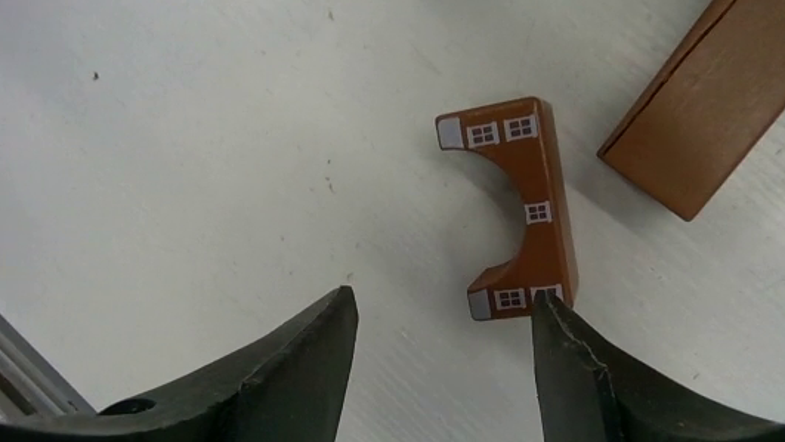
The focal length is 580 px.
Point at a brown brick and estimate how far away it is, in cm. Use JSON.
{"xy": [726, 89], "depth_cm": 14.0}
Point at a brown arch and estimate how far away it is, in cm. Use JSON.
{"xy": [546, 184], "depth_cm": 15.5}
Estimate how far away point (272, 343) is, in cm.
10.4
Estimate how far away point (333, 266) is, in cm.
21.1
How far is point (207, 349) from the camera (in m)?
0.232
